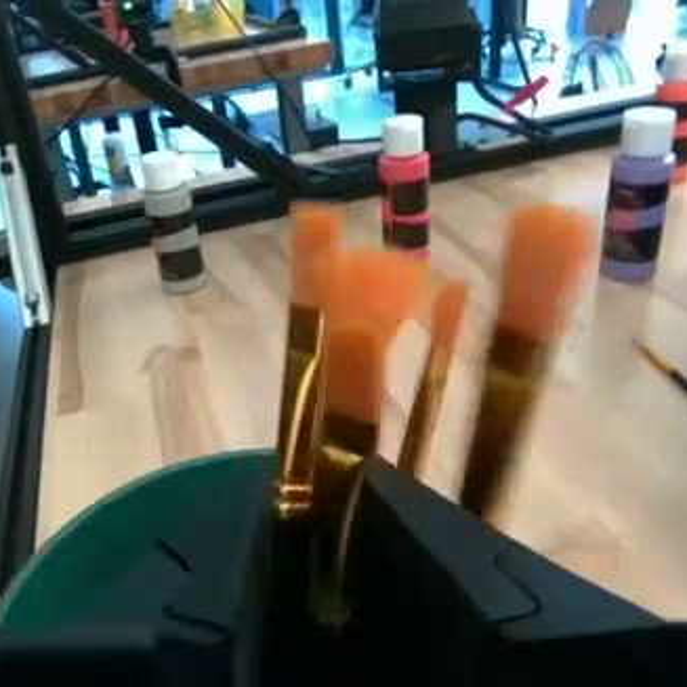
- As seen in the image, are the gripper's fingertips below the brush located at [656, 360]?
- Yes.
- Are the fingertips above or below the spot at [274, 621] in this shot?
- In the shot, the fingertips are above the spot at [274, 621].
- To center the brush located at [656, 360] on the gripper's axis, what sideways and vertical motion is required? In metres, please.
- Move 0.195 metres to the right and 0.062 metres down.
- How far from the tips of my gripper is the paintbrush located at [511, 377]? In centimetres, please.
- It measures 3.3 centimetres.
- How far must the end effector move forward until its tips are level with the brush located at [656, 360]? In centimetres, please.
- About 23.7 centimetres, forward only.
